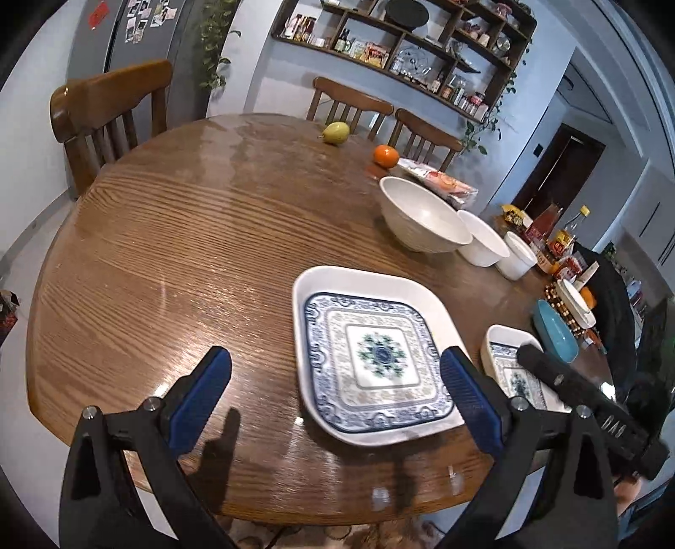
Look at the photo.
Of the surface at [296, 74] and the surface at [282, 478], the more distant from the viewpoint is the surface at [296, 74].
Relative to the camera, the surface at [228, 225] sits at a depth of 23.2 cm.
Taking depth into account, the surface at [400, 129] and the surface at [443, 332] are 127.7 cm apart.
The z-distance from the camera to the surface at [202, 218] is 22.5 cm.
